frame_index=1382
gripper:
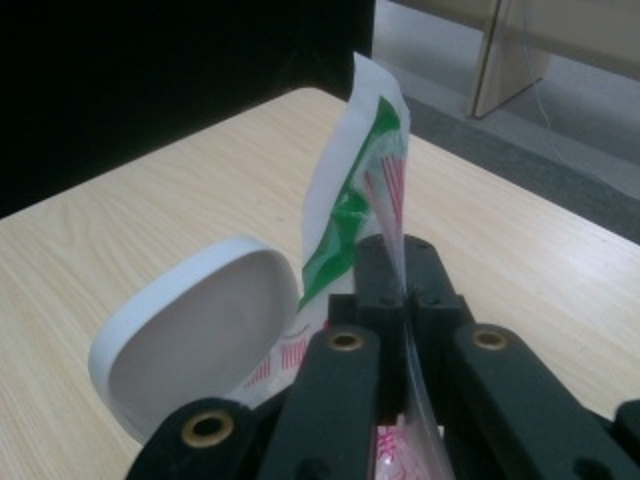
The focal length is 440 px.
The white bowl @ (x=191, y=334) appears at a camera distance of 15 centimeters.
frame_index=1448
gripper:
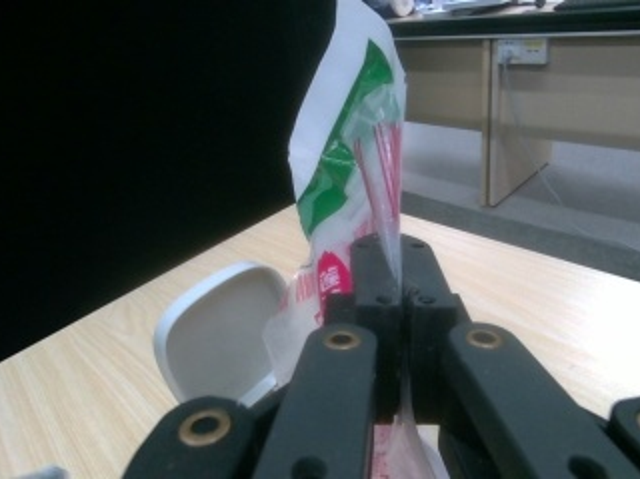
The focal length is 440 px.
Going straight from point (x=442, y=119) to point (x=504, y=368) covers 185 centimeters.
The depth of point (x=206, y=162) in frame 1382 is 48 centimeters.
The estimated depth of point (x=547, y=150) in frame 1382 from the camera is 155 centimeters.
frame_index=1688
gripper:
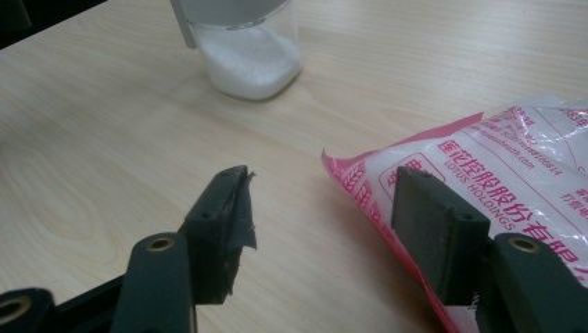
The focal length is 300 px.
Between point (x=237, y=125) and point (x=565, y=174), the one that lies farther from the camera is point (x=237, y=125).
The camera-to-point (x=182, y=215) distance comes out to 19 centimeters.
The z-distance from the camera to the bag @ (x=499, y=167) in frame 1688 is 12 centimeters.
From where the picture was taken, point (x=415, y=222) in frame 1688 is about 9 centimeters away.
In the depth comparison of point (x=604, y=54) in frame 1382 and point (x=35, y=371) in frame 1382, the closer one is point (x=35, y=371) in frame 1382.
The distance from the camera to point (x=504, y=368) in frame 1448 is 6 centimeters.
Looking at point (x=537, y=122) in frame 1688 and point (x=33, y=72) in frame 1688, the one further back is point (x=33, y=72) in frame 1688.
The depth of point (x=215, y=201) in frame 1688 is 6 centimeters.
